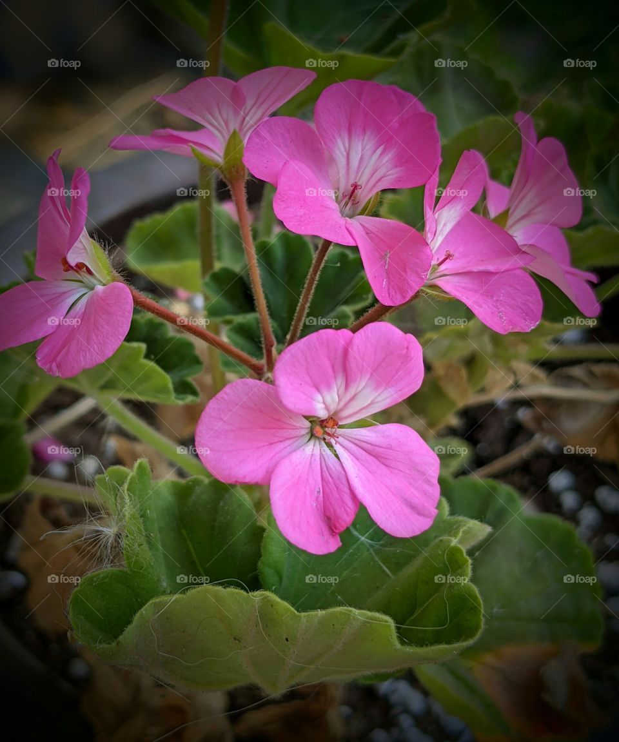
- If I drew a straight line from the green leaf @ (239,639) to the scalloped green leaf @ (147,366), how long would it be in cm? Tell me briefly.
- 5.6 cm or so.
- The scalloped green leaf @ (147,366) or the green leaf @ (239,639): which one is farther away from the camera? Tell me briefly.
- The farther one is the scalloped green leaf.
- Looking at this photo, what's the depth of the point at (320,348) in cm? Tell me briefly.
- Estimated at 15.5 cm.
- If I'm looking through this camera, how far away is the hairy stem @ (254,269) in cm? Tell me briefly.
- Its depth is about 19.0 cm.
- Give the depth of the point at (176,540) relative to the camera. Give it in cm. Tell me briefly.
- Its depth is about 18.9 cm.
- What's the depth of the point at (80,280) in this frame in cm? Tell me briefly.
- That's 17.1 cm.
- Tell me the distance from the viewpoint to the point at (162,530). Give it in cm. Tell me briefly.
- Around 18.8 cm.
